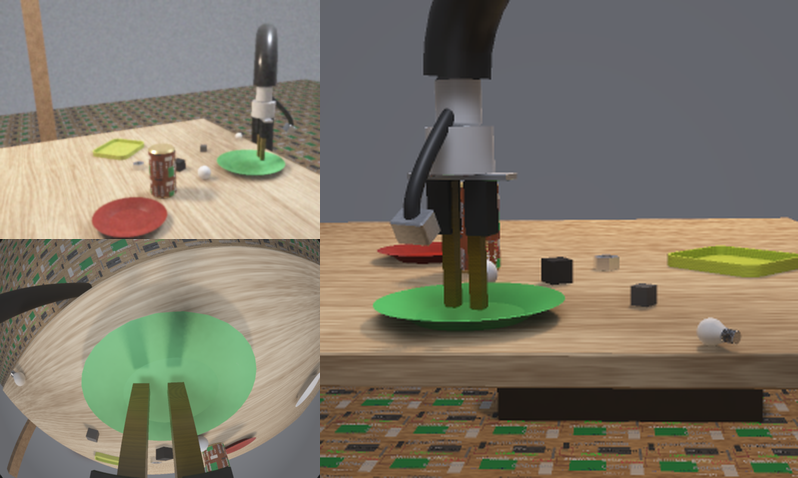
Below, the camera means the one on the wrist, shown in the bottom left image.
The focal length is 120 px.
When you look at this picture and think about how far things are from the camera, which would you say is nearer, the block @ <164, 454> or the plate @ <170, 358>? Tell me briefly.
The plate is nearer.

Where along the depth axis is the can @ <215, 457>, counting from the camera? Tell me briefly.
That's 21.8 cm.

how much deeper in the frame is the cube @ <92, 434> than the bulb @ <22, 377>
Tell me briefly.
The cube @ <92, 434> sits 6.8 cm further back.

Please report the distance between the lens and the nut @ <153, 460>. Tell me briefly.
Roughly 28.4 cm.

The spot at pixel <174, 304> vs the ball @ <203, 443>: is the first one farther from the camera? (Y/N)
N

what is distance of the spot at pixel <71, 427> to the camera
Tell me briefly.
Roughly 19.5 cm from the viewpoint.

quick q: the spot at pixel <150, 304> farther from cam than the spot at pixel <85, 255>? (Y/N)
N

